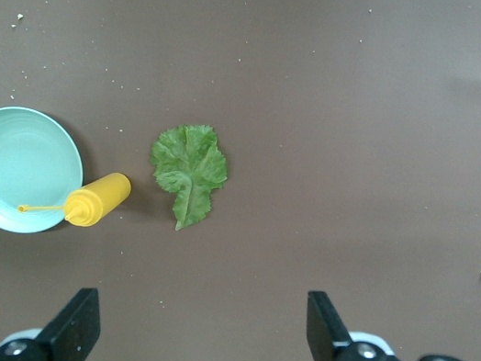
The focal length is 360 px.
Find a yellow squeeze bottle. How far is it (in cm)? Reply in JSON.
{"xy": [90, 202], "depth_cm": 42.8}
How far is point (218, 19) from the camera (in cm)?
53.6
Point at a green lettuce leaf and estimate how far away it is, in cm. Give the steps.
Position in the image: (187, 161)
Edges: (174, 127), (207, 211)
Span in the image = √((207 - 174)² + (211 - 127)²) = 90 px
Physical span ≈ 14.3 cm
Distance = focal length · physical span / span in the image = 360 · 14.3 / 90 = 57.2 cm
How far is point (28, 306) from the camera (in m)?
0.609
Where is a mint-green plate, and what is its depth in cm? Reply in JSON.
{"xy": [18, 158], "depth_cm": 56.7}
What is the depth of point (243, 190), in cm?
57.4
